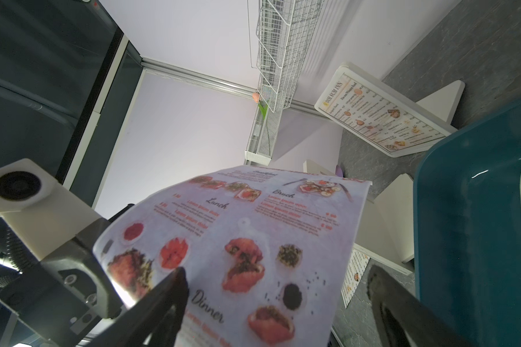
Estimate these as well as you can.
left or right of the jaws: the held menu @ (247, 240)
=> left
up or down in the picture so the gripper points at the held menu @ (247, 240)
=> up
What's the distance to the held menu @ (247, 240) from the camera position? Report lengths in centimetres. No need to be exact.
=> 10 centimeters
